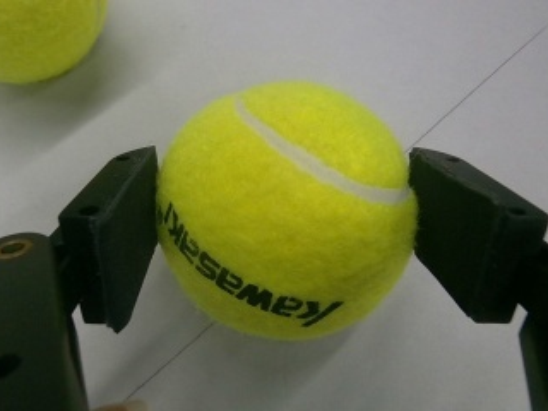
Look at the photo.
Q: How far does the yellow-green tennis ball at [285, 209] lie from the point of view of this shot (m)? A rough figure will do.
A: roughly 0.08m
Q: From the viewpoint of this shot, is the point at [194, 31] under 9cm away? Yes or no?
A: no
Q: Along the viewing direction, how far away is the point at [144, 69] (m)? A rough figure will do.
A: roughly 0.15m
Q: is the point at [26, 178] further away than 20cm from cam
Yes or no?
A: no
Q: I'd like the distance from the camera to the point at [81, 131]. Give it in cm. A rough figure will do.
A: roughly 14cm
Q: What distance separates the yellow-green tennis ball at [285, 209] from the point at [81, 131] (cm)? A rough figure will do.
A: roughly 10cm
